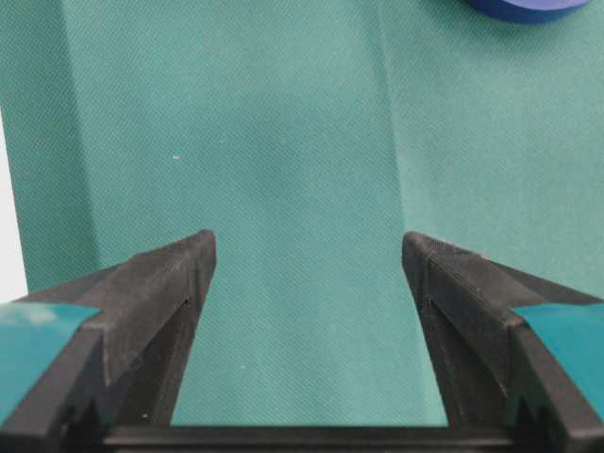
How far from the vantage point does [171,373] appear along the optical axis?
0.135m

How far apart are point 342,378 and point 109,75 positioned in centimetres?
15.1

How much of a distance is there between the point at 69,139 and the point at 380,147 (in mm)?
123

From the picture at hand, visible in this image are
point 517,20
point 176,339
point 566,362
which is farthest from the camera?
point 517,20

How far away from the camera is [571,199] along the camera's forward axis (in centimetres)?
23.6

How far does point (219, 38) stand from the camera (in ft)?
0.774

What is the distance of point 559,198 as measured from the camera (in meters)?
0.236

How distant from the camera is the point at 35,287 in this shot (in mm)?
237

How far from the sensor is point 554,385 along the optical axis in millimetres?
86

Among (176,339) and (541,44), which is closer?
(176,339)

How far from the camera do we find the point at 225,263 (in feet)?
0.780

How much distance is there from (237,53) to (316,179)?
0.193ft

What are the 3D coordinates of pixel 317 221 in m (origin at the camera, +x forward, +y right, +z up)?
(0.237, 0.010, 0.001)

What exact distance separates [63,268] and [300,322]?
0.096 metres

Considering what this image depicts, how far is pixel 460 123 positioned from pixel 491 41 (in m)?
0.034

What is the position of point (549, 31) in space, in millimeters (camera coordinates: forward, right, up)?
(234, 101, 75)

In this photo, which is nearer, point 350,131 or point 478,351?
point 478,351

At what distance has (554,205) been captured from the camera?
0.774 ft

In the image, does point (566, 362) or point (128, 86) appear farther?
point (128, 86)

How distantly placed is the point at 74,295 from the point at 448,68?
0.582ft

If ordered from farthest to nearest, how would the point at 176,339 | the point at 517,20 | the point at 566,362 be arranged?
the point at 517,20
the point at 176,339
the point at 566,362

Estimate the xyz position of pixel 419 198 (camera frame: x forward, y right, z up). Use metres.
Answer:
(0.237, 0.050, 0.009)

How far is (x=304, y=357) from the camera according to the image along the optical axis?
0.238m
